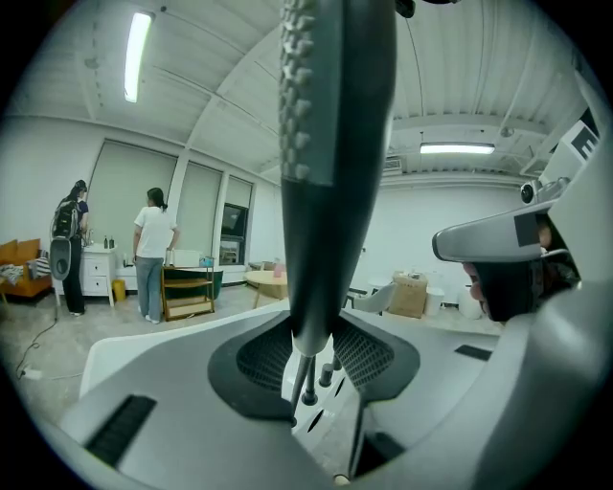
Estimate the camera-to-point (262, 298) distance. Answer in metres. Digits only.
2.52

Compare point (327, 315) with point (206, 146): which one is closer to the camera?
point (327, 315)

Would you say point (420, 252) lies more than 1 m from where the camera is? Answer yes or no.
Yes.

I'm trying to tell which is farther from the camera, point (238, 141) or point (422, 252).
point (422, 252)

